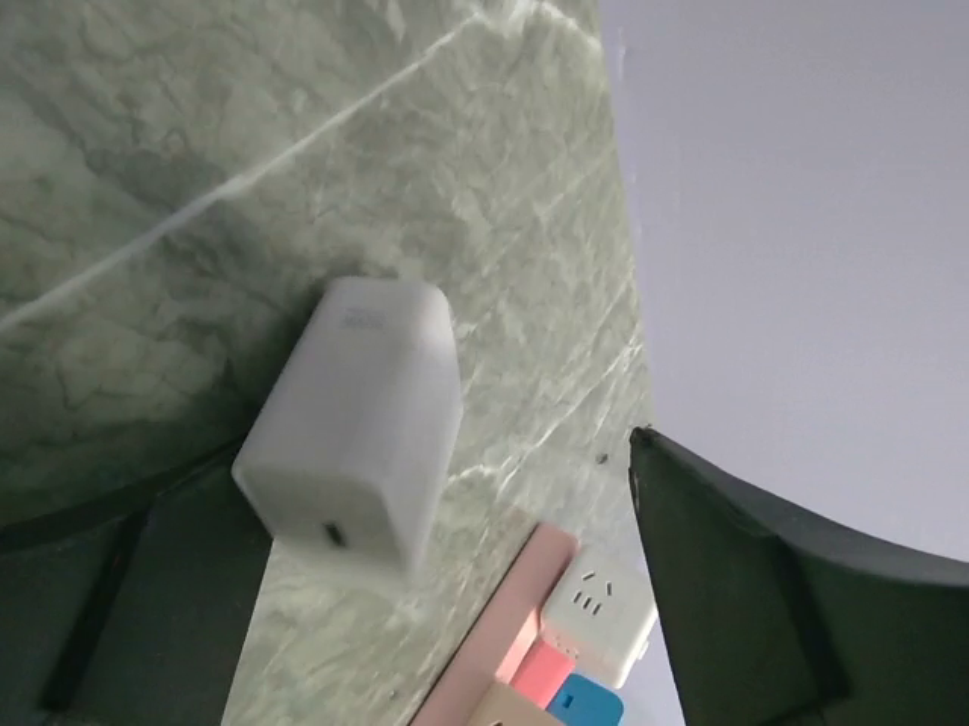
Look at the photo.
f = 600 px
In image terms, which way, right or left, should the gripper shift to go from the white plug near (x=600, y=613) over to the white socket block near (x=341, y=462)?
left
Would moving the white socket block near (x=341, y=462) a bit to the right, as the camera sees it, bring it sideways closer to the white plug?
yes
After a quarter turn clockwise of the image, which of the white plug or the white socket block near (x=341, y=462) lies closer to the left edge?
the white plug
